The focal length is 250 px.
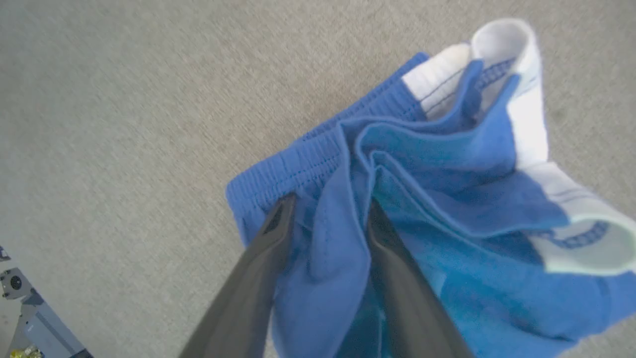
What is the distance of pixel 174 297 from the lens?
0.486 ft

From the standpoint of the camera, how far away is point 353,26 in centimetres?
14.0

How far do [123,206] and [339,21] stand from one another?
6.75 inches

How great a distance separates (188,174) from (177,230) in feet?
0.114

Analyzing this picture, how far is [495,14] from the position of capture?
13.9 cm

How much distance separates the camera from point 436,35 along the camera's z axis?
139 mm

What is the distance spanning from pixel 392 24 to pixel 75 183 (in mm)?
220

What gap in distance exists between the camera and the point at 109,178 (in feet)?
0.489

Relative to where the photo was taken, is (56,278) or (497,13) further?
(56,278)

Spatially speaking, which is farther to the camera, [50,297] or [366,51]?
[50,297]

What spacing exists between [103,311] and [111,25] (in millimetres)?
186

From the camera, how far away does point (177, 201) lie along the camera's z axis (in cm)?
14.4

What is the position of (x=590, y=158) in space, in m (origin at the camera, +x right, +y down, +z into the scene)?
(0.157, -0.011, 0.134)

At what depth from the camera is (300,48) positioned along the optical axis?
0.140 meters

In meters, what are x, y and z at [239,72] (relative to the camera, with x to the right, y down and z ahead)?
(-0.045, -0.061, 0.141)

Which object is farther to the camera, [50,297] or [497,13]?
[50,297]

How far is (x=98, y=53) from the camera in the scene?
0.485 feet
